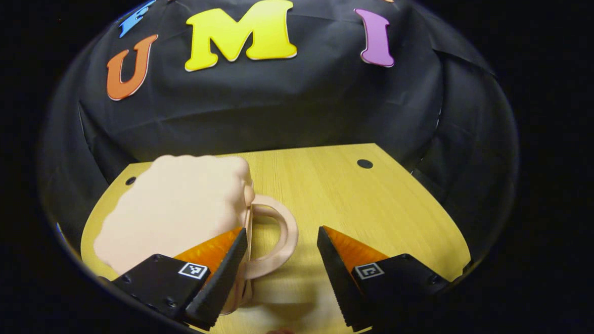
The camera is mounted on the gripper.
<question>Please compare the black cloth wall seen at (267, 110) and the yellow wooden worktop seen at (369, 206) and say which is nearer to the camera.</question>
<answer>The yellow wooden worktop is closer.</answer>
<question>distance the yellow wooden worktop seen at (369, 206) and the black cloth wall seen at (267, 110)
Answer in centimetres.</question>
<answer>The distance is about 40.3 cm.</answer>
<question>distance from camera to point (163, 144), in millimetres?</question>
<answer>Somewhere near 427 mm.</answer>
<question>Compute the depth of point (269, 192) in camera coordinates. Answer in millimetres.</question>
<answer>Depth: 364 mm.</answer>
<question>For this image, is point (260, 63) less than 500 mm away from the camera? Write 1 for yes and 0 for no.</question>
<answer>1</answer>
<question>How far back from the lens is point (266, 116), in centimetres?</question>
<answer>Estimated at 45.6 cm.</answer>
